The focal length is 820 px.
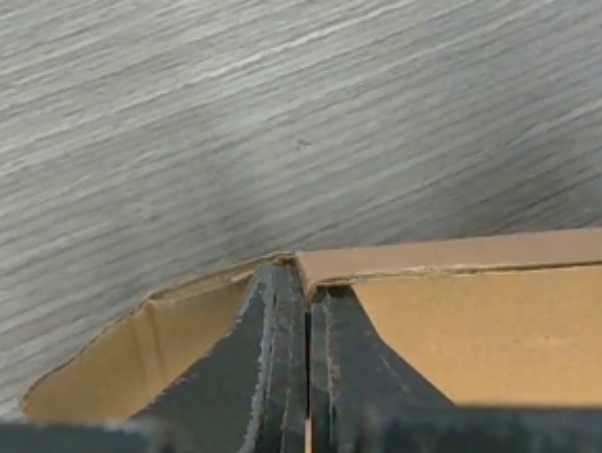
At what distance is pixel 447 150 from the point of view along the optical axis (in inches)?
9.54

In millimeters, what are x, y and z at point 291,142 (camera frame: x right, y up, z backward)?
(-3, 25, -238)

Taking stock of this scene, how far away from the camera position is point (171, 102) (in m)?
0.235

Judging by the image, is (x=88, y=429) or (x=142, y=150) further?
(x=142, y=150)

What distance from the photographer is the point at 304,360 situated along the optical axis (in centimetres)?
10.3

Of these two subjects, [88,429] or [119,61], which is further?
[119,61]

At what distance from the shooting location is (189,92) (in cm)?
23.6

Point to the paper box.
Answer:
(592,316)

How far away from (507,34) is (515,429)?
0.231 meters

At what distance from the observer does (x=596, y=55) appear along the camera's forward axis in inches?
9.87

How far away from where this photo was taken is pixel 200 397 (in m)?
0.089

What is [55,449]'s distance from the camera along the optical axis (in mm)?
34

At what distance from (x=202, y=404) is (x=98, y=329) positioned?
0.481 ft

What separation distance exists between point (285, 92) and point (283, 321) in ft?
0.439

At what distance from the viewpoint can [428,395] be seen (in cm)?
8.9

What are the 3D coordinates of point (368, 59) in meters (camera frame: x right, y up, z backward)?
(0.020, 0.050, -0.243)

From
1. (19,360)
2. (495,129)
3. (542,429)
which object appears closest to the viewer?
(542,429)

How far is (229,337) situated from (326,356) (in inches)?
0.60
